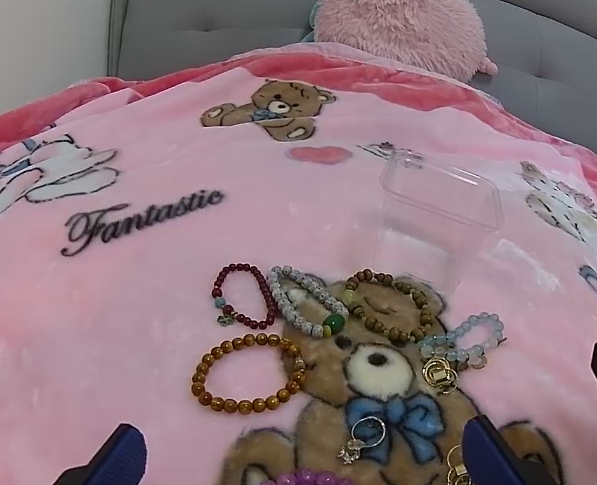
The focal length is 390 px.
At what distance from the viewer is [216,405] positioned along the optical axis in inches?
7.49

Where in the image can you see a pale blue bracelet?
(464, 337)

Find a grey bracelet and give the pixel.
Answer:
(308,302)

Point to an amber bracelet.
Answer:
[247,366]

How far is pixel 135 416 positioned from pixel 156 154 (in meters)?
0.357

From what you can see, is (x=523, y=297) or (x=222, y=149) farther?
(x=222, y=149)

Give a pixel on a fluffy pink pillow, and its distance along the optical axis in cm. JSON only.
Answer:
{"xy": [400, 20], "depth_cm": 74.5}

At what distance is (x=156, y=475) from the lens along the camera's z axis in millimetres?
157

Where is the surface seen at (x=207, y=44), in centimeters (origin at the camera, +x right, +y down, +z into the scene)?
(-24.5, -55.5, 95.5)

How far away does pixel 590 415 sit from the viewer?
188 millimetres

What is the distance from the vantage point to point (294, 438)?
182 millimetres

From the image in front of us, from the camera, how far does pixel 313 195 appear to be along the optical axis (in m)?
0.395

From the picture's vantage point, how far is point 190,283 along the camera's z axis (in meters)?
0.286

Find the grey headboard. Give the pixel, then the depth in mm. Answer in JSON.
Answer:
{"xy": [217, 7], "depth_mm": 925}

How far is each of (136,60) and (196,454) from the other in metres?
1.157

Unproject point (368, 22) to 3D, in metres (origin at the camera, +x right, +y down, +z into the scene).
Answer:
(0.146, -0.490, 0.750)

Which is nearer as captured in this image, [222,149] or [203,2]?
[222,149]

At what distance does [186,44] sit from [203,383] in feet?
3.368

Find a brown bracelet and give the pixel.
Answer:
(393, 306)

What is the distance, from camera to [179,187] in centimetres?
39.3

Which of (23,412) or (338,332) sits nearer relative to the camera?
(23,412)

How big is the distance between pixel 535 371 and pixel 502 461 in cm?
18.8

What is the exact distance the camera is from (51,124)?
607 millimetres
